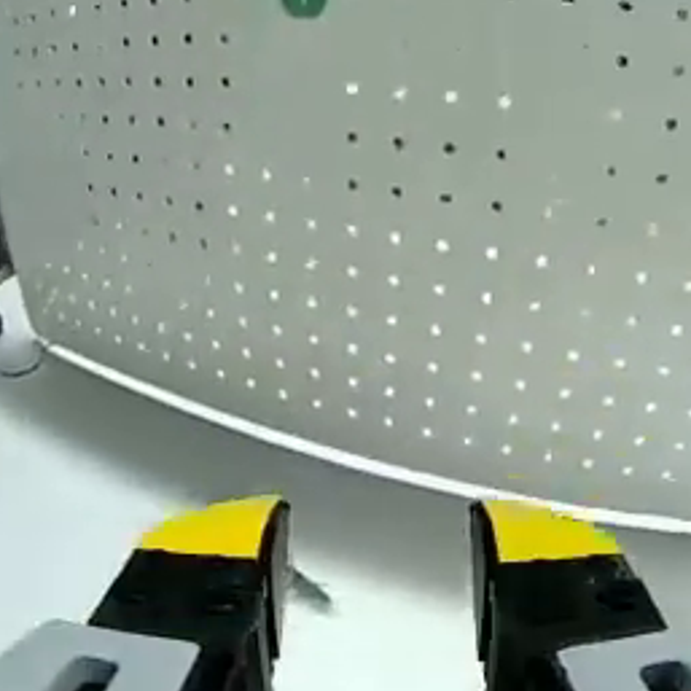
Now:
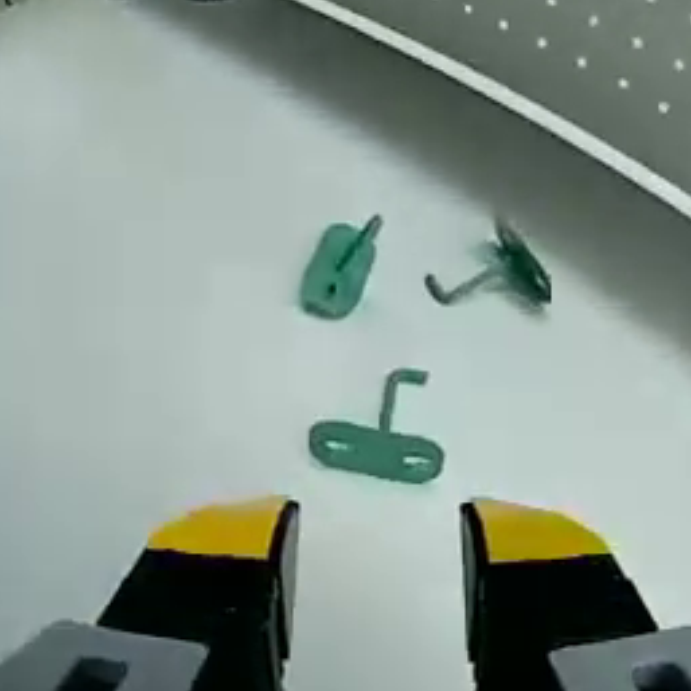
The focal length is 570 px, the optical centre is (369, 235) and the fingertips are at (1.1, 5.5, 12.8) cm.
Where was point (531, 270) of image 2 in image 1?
[311, 584]
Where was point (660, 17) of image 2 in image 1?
[403, 334]
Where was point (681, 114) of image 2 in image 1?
[445, 405]
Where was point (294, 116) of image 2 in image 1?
[106, 487]
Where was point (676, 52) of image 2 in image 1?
[425, 358]
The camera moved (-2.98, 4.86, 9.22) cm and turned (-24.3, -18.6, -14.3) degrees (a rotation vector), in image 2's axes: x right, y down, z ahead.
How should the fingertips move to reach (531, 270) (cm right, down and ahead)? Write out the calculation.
In image 1: (311, 584)
Lens distortion: too large to triangulate
Depth ≈ 22.9 cm
Right of the camera ≈ 6.7 cm
Down from the camera ≈ 1.4 cm
Offset = (right, down, depth) − fingertips = (6.7, 1.4, 22.9) − (1.1, 5.5, 12.8) = (5.6, -4.1, 10.1) cm
Between the fingers? no
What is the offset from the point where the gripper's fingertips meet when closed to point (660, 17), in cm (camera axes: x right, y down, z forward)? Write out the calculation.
In image 1: (403, 334)
Lens distortion: too large to triangulate
Depth ≈ 23.2 cm
Right of the camera ≈ 13.8 cm
Down from the camera ≈ -10.4 cm
Offset = (right, down, depth) − fingertips = (13.8, -10.4, 23.2) − (1.1, 5.5, 12.8) = (12.7, -15.9, 10.4) cm
Between the fingers? no
